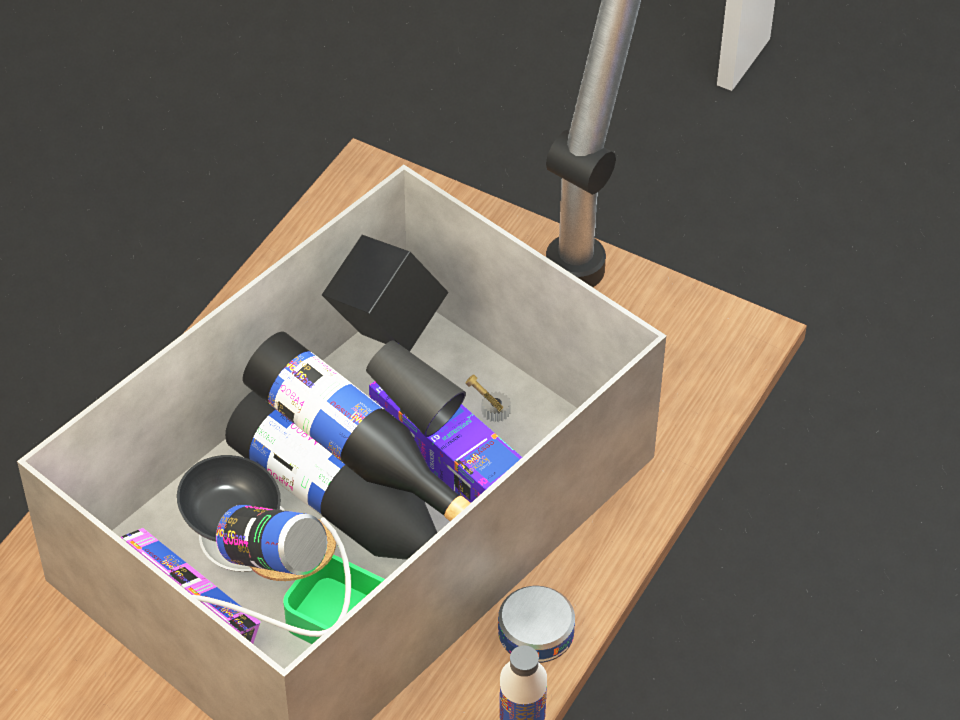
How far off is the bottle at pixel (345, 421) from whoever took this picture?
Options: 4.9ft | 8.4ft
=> 8.4ft
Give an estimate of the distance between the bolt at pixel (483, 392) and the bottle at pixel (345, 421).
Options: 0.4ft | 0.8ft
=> 0.8ft
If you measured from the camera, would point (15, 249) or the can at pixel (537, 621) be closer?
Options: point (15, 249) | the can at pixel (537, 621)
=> the can at pixel (537, 621)
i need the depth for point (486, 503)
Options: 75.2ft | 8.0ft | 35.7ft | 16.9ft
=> 8.0ft
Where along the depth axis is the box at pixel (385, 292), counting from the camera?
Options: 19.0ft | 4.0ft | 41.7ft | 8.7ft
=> 8.7ft
